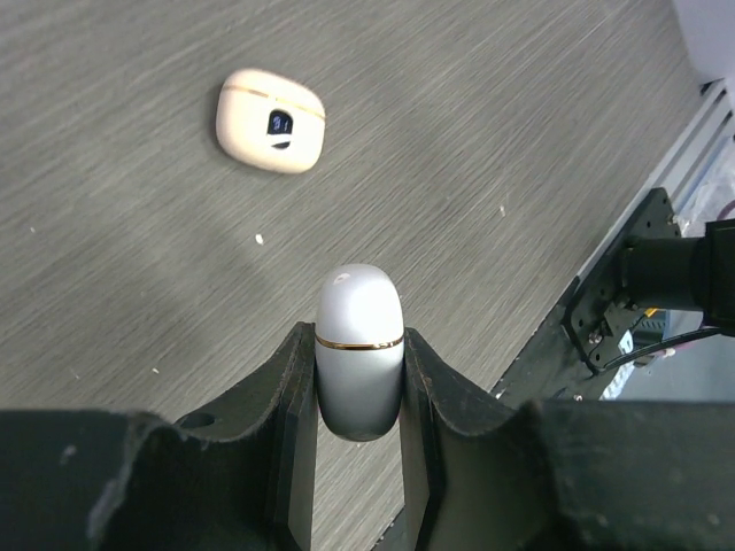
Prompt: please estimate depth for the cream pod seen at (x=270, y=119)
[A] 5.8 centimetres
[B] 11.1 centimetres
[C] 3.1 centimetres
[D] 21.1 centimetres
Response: [D]

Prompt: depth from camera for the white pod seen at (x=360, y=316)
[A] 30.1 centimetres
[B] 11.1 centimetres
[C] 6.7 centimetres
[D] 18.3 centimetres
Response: [B]

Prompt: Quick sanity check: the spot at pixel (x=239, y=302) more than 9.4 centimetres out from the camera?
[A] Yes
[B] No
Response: [A]

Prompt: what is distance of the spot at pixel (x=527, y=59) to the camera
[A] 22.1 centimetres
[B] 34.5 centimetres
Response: [B]

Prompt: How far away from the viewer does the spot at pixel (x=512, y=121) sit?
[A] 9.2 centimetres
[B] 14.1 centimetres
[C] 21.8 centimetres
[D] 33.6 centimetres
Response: [D]

